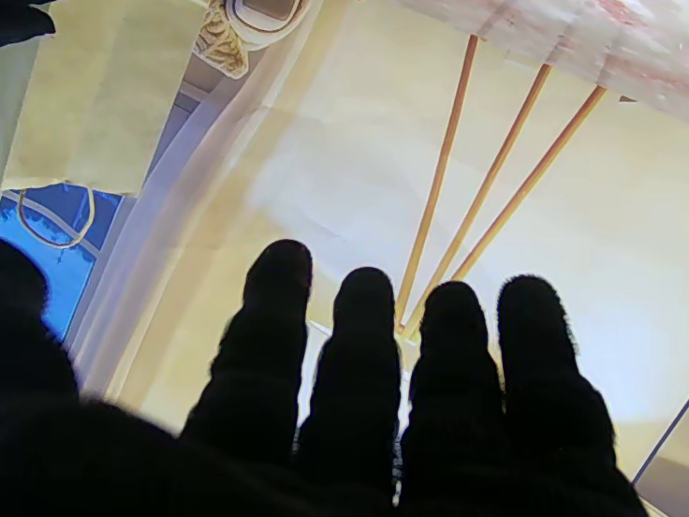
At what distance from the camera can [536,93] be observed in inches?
24.30

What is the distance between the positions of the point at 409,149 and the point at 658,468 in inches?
18.50

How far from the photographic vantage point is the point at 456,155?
65.9 cm

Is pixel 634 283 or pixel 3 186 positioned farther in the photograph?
pixel 634 283

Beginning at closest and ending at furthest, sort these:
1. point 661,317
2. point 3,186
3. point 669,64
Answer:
point 3,186, point 669,64, point 661,317

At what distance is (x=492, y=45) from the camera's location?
2.074 ft

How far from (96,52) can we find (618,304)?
1.886 feet

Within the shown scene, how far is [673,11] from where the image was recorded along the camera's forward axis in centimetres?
29.3

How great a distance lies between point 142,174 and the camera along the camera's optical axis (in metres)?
0.393

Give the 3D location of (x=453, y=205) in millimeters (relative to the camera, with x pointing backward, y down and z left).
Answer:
(-664, -69, -140)

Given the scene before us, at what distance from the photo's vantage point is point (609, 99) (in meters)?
0.588

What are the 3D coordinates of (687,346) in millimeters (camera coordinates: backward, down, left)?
(-567, 94, -368)

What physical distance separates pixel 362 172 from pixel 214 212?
0.213m

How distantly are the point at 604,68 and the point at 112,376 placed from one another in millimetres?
728

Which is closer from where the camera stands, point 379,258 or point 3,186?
point 3,186

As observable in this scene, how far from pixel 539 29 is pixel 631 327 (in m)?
0.344

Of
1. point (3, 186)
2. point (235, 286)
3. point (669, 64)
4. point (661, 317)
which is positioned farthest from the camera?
point (235, 286)

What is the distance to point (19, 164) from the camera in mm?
312

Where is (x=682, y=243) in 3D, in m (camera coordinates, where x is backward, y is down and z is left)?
(-0.561, -0.017, -0.362)

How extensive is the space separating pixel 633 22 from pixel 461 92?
0.319 meters

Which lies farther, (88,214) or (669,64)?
(88,214)

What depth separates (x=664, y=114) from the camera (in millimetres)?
567

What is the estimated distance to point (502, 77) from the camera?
2.071ft
